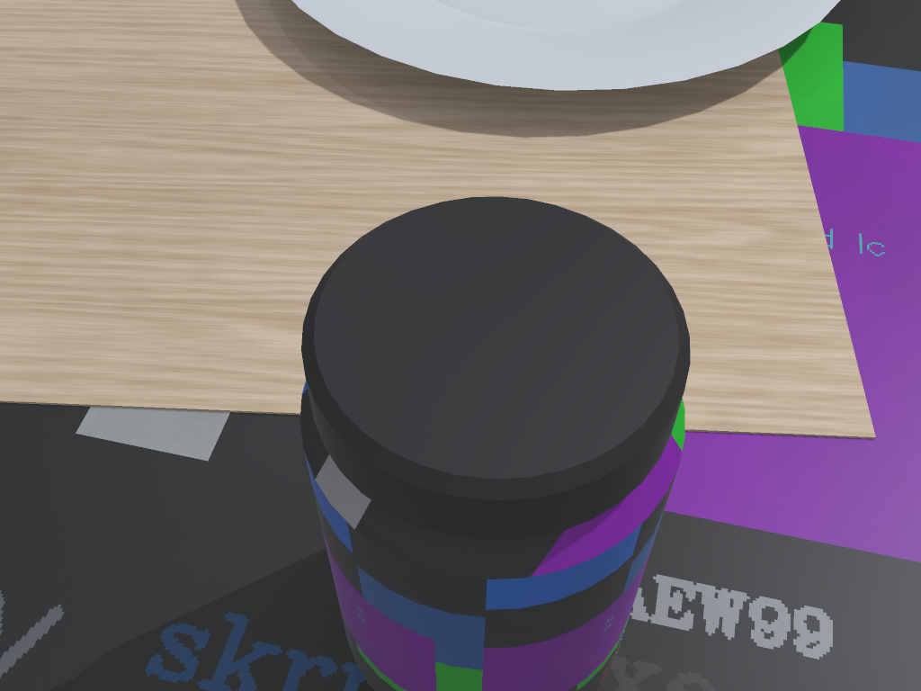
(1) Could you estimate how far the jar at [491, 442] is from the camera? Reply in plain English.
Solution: The camera sees the jar at [491, 442] at a depth of 13.0 centimeters.
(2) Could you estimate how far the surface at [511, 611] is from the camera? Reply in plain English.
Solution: The camera sees the surface at [511, 611] at a depth of 14.8 centimeters.
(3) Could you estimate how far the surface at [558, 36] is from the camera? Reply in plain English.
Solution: The camera sees the surface at [558, 36] at a depth of 34.4 centimeters.
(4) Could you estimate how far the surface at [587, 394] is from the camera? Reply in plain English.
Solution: The camera sees the surface at [587, 394] at a depth of 13.4 centimeters.
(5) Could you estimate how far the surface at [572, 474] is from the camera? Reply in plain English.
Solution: The camera sees the surface at [572, 474] at a depth of 12.7 centimeters.
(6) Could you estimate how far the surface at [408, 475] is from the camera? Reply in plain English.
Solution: The camera sees the surface at [408, 475] at a depth of 12.8 centimeters.
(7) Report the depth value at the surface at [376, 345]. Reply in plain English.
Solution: The z-distance from the camera to the surface at [376, 345] is 14.0 centimeters.
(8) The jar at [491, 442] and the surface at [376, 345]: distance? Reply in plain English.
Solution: The estimated distance from the surface at [376, 345] to the jar at [491, 442] is 2.3 centimeters.
